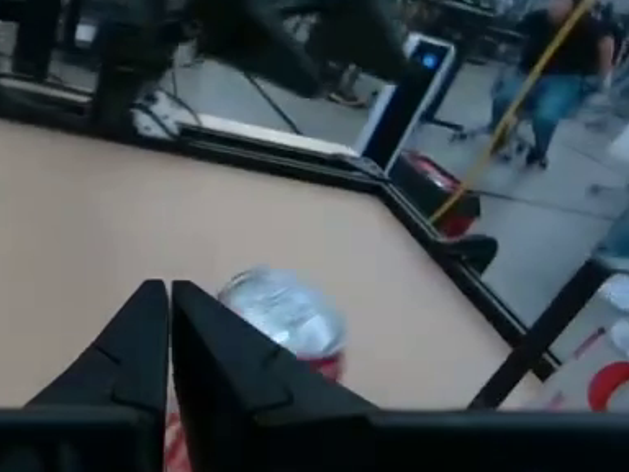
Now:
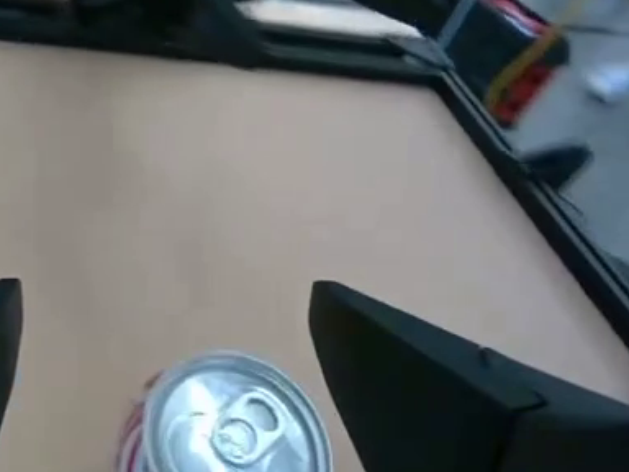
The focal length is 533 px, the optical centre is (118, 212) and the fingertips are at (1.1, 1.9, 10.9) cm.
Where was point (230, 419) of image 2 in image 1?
[274, 302]
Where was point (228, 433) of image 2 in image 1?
[278, 308]
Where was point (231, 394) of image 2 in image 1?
[275, 292]
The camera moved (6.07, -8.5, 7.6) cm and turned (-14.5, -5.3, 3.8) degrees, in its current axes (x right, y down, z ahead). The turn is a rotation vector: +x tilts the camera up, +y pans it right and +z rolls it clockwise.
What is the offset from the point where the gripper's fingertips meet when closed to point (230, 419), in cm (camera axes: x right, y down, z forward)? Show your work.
In image 1: (274, 302)
Lens distortion: small
With the camera's turn undone = (274, 302) rotated by (14.5, 5.3, -3.8) degrees = (329, 154)
Disparity in y = 154 - 419 = -265 px
Pixels from centre = 154 - 212 = -58 px
Depth = (focal length * move down - pixels from centre * move ahead) / disparity = (533 * (-8.5) - (-58) * 7.6) / (-265) = (-4530.5 - (-440.8)) / (-265) = -4089.7 / (-265) = 15.4 cm
Right of the camera = (x - centre x) * depth / focal length = (230 - 118) * 15.4 / 533 = 3.2 cm
Down from the camera = (y - centre y) * depth / focal length = (419 - 212) * 15.4 / 533 = 6.0 cm
From the fingertips = (right, down, depth) - fingertips = (3.2, 6.0, 15.4) - (1.1, 1.9, 10.9) = (2.1, 4.1, 4.5) cm
Between the fingers? no
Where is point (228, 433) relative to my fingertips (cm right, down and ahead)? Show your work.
In image 1: (278, 308)
Lens distortion: small
With the camera's turn undone = (278, 308) rotated by (14.5, 5.3, -3.8) degrees = (333, 160)
Disparity in y = 160 - 433 = -273 px
Pixels from centre = 160 - 212 = -52 px
Depth = (focal length * move down - pixels from centre * move ahead) / disparity = (533 * (-8.5) - (-52) * 7.6) / (-273) = (-4530.5 - (-395.2)) / (-273) = -4135.3 / (-273) = 15.1 cm
Right of the camera = (x - centre x) * depth / focal length = (228 - 118) * 15.1 / 533 = 3.1 cm
Down from the camera = (y - centre y) * depth / focal length = (433 - 212) * 15.1 / 533 = 6.3 cm
From the fingertips = (right, down, depth) - fingertips = (3.1, 6.3, 15.1) - (1.1, 1.9, 10.9) = (2.0, 4.4, 4.2) cm
Between the fingers? no
